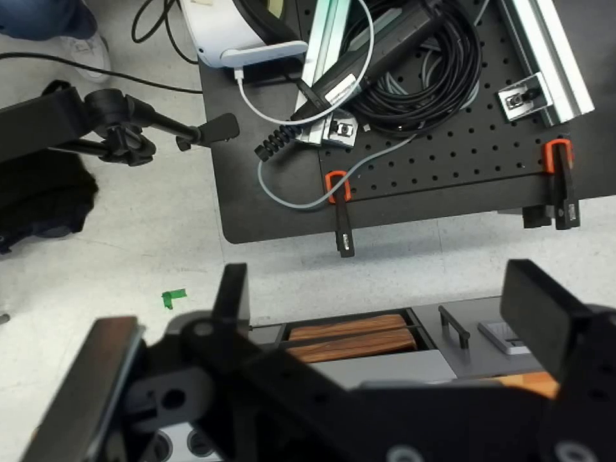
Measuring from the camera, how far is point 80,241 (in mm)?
1423

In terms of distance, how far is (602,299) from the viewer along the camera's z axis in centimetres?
129.1

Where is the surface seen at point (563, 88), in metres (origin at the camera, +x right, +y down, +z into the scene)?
(0.292, -0.163, 0.541)

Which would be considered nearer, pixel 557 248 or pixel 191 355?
pixel 191 355

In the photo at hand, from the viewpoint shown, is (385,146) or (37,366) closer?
(385,146)

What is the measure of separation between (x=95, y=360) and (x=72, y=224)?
1397mm

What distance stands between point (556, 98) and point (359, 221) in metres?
0.266

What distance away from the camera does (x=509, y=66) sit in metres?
0.565

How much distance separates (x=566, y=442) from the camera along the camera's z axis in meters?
0.075

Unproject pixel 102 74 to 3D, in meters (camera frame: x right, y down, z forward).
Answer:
(-0.591, -0.451, 1.351)

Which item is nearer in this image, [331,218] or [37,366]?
[331,218]

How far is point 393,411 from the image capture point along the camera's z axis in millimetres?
84

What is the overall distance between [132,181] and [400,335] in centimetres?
88.5

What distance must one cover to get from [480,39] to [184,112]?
0.980 metres

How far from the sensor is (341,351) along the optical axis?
104.4cm

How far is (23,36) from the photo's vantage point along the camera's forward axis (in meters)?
1.004

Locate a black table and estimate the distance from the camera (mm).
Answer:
[395, 209], 603 mm

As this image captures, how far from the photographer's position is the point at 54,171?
3.906ft
